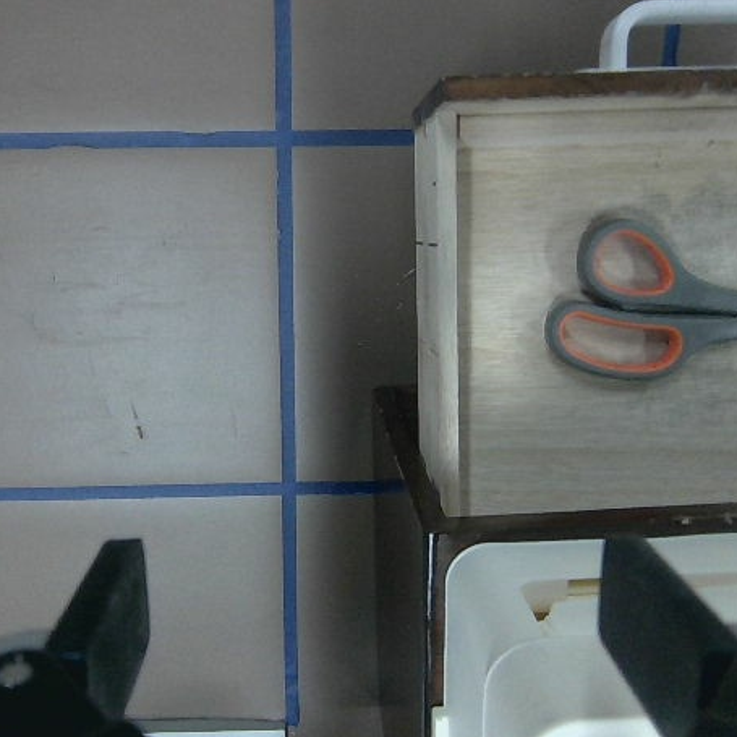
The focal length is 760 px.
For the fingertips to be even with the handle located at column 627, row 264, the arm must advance 22 centimeters.
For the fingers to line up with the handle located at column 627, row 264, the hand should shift 13 centimeters to the right.
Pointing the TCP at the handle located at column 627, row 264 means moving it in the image up.
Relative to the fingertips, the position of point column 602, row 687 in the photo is lower.
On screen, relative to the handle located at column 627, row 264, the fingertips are lower.
